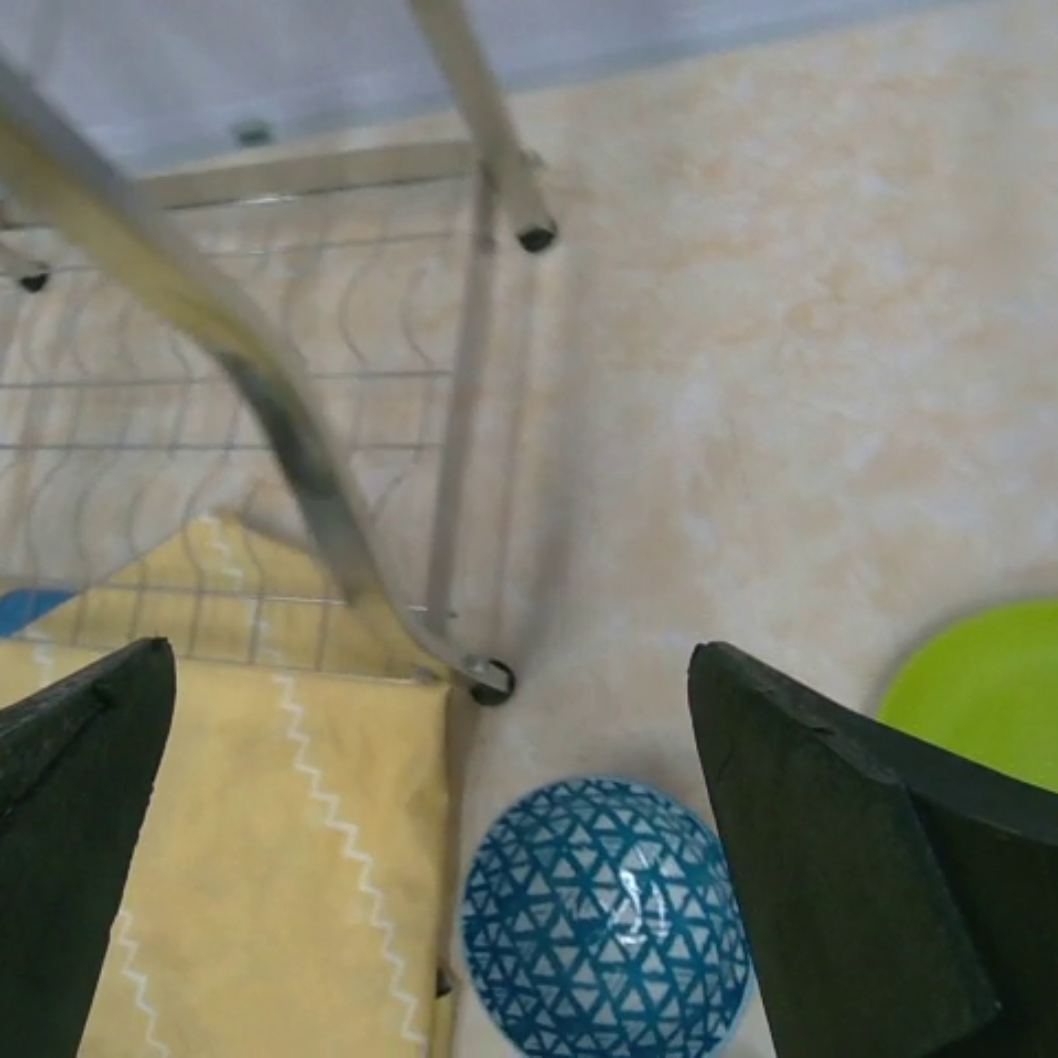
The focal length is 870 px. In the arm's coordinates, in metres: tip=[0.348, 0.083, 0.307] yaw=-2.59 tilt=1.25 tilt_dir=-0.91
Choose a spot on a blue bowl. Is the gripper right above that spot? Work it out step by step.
Blue bowl: pixel (602, 926)
Going straight down, the gripper lands at: (617, 775)
Error right in the picture ≈ -0.012 m
Error up in the picture ≈ -0.058 m
Picture right, in the arm's axes = (cos(yaw), sin(yaw)) = (cos(-2.59), sin(-2.59)) = (-0.852, -0.524)
Picture up, in the arm's axes = (-sin(yaw), cos(yaw)) = (0.524, -0.852)
Move = error right · picture right + error up · picture up = -0.012 · (-0.852, -0.524) + (-0.058) · (0.524, -0.852) = (-0.020, 0.056) m
New position = tip + move = (0.348, 0.083) + (-0.020, 0.056) = (0.328, 0.139) m
Length of the move = √((-0.020)² + 0.056²) = 0.059 m
Lined up (within 0.02 m)? 0.059 ≥ 0.02, so no
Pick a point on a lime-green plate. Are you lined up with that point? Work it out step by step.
Lime-green plate: pixel (1039, 688)
Going straight down, the gripper lands at: (617, 775)
Error right in the picture ≈ 0.171 m
Error up in the picture ≈ 0.033 m
Picture right, in the arm's axes = (cos(yaw), sin(yaw)) = (cos(-2.59), sin(-2.59)) = (-0.852, -0.524)
Picture up, in the arm's axes = (-sin(yaw), cos(yaw)) = (0.524, -0.852)
Move = error right · picture right + error up · picture up = 0.171 · (-0.852, -0.524) + 0.033 · (0.524, -0.852) = (-0.128, -0.118) m
New position = tip + move = (0.348, 0.083) + (-0.128, -0.118) = (0.220, -0.035) m
Length of the move = √((-0.128)² + (-0.118)²) = 0.174 m
Lined up (within 0.02 m)? 0.174 ≥ 0.02, so no
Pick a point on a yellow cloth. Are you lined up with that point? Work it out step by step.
Yellow cloth: pixel (274, 935)
Going straight down, the gripper lands at: (617, 775)
Error right in the picture ≈ -0.181 m
Error up in the picture ≈ -0.068 m
Picture right, in the arm's axes = (cos(yaw), sin(yaw)) = (cos(-2.59), sin(-2.59)) = (-0.852, -0.524)
Picture up, in the arm's axes = (-sin(yaw), cos(yaw)) = (0.524, -0.852)
Move = error right · picture right + error up · picture up = -0.181 · (-0.852, -0.524) + (-0.068) · (0.524, -0.852) = (0.119, 0.153) m
New position = tip + move = (0.348, 0.083) + (0.119, 0.153) = (0.467, 0.236) m
Length of the move = √(0.119² + 0.153²) = 0.194 m
Lined up (within 0.02 m)? 0.194 ≥ 0.02, so no
